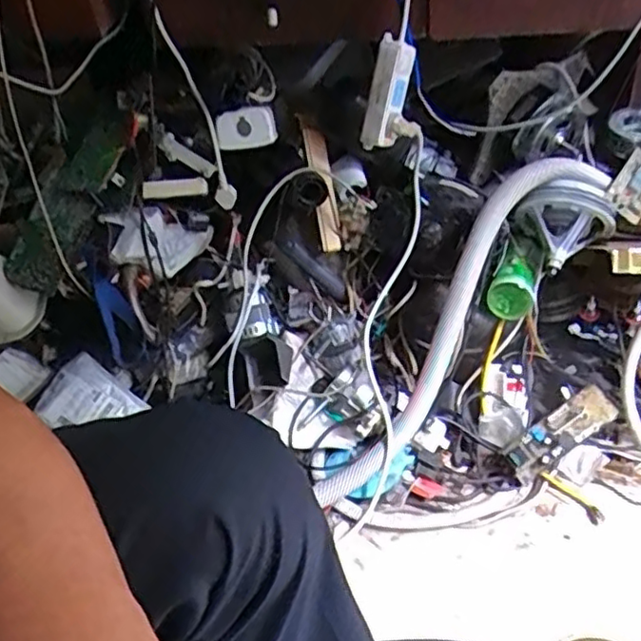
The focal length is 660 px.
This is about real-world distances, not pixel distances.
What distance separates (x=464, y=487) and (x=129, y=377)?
54.9 centimetres

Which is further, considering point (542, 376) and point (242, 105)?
point (542, 376)

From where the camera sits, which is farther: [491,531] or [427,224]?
[427,224]

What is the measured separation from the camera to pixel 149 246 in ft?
3.294

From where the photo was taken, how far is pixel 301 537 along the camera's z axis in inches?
14.98

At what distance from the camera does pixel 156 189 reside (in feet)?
3.233

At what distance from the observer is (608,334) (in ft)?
3.400

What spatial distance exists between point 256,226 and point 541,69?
52.0 centimetres

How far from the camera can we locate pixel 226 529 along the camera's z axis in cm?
32.5

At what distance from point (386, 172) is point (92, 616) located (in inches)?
35.88

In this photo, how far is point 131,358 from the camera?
3.357 ft

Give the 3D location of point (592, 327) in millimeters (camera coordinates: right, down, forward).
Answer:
(428, 11, 1041)

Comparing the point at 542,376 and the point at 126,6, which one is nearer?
the point at 126,6

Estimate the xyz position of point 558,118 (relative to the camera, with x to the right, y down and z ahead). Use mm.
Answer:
(381, -324, 1057)

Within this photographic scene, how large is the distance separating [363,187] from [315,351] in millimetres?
283

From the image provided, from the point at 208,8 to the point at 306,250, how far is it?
1.361ft

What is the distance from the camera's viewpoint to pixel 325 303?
3.592 feet

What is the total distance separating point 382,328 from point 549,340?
281 millimetres

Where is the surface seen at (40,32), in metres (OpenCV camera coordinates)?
(-0.389, -0.400, 0.918)

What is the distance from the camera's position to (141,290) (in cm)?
102.3

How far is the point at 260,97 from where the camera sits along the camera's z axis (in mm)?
989
